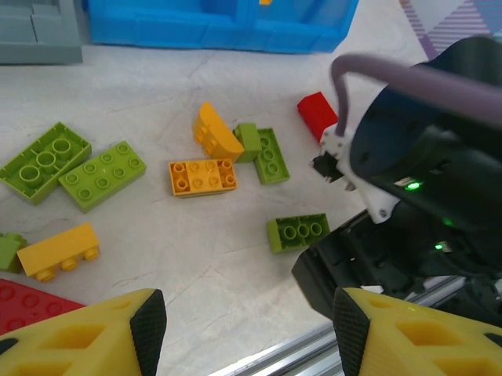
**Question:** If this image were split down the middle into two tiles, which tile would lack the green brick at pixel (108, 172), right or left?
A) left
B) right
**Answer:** B

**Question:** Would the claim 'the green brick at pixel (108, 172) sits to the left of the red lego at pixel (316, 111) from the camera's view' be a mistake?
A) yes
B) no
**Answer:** B

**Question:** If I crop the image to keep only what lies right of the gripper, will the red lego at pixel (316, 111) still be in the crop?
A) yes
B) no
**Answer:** A

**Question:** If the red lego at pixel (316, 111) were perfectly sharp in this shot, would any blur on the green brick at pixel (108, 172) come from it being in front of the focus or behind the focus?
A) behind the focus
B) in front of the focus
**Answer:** B

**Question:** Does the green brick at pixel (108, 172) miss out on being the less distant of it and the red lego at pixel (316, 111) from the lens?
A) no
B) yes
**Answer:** A

